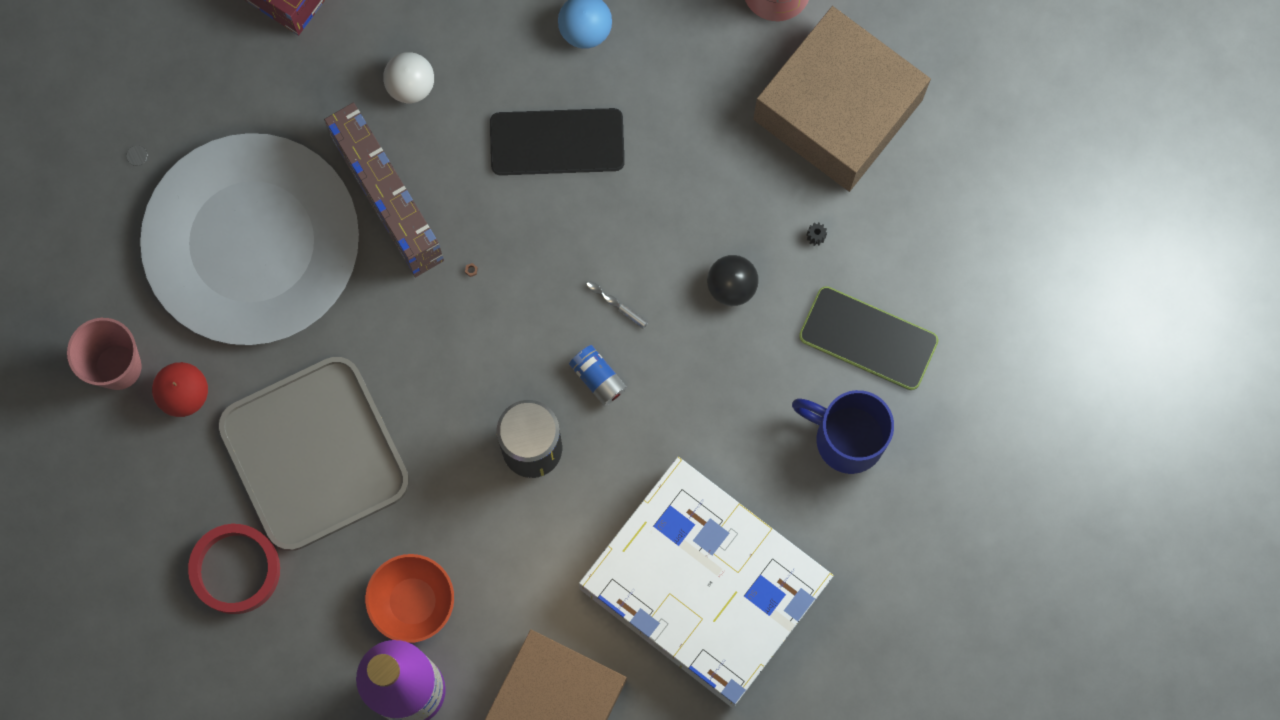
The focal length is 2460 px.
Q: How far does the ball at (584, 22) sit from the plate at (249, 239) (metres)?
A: about 0.44 m
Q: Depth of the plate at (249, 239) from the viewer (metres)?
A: about 2.74 m
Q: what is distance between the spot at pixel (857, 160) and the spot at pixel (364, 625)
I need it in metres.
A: about 0.73 m
